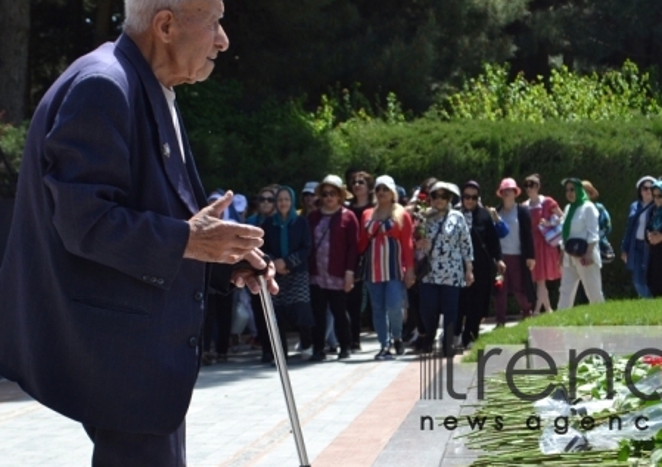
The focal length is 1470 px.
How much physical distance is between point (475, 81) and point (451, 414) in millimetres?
18020

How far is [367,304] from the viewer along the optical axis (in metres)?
18.8

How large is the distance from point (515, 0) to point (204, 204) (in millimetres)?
24955

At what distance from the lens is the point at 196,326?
12.9 ft

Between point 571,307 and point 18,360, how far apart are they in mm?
13553

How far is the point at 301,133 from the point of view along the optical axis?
68.7ft

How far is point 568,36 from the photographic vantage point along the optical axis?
3259 cm

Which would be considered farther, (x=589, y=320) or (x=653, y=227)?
(x=653, y=227)

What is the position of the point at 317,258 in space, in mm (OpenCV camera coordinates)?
(-141, 266, 15635)

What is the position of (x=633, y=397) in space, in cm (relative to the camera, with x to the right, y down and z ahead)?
(145, 78, 703)

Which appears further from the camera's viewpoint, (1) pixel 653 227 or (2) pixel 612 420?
(1) pixel 653 227

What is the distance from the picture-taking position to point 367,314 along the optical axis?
19.9 meters

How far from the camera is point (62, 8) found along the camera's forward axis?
26.8m

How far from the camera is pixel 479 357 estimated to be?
9.28 metres

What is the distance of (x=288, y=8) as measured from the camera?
2284 centimetres

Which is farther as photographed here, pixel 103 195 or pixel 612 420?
pixel 612 420

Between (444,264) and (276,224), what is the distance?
2.00 m

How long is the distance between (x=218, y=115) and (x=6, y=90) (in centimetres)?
312

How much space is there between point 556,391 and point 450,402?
1633mm

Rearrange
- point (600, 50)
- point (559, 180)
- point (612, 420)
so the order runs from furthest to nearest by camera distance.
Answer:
1. point (600, 50)
2. point (559, 180)
3. point (612, 420)

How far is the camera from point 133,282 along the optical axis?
3.79 m

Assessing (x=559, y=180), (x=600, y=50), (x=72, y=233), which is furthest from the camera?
(x=600, y=50)

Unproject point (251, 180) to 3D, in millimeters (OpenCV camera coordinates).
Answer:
(-1102, -735, 20347)
